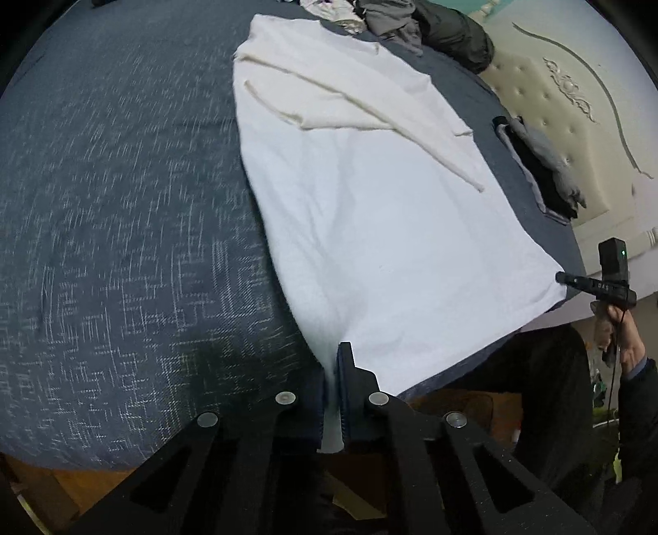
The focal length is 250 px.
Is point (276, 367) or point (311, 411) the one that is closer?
point (311, 411)

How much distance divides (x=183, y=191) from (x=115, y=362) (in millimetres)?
119

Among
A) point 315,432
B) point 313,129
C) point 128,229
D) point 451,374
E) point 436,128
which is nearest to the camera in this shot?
point 315,432

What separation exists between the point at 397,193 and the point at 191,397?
0.248 m

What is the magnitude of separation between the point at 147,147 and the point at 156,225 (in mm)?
73

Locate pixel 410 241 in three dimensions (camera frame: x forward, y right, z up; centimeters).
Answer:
(22.8, 7.7, 4.1)

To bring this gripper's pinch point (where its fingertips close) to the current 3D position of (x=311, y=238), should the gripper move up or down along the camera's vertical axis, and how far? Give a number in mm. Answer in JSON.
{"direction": "up", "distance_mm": 67}

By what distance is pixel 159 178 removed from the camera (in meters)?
0.142

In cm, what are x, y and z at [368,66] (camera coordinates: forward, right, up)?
(32.2, 7.2, 38.0)

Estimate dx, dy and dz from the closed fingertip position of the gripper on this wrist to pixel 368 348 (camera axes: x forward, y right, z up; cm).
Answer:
(3.2, 2.7, -0.6)

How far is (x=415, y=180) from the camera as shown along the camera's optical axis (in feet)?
0.885

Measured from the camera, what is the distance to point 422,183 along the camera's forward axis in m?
0.274

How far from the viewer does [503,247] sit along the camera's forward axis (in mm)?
322

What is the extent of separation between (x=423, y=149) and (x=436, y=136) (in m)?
0.061

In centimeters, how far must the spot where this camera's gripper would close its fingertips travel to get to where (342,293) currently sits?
4.9

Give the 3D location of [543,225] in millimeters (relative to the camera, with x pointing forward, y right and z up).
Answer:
(480, 565, 157)

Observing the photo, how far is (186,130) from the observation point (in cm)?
15.9

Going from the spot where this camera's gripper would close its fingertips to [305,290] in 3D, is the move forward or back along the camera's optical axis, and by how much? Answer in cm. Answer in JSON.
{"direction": "forward", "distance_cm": 2.2}

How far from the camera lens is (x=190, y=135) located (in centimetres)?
16.0

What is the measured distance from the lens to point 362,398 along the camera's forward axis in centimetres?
7.8

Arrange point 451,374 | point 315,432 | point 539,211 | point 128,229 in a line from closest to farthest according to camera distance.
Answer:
point 315,432 < point 128,229 < point 451,374 < point 539,211

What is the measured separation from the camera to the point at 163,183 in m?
0.143

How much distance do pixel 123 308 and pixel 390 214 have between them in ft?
0.737

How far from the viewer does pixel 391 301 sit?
0.188 metres

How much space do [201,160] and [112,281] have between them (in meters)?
0.107

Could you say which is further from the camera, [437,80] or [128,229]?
[437,80]

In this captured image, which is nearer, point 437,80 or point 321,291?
point 321,291
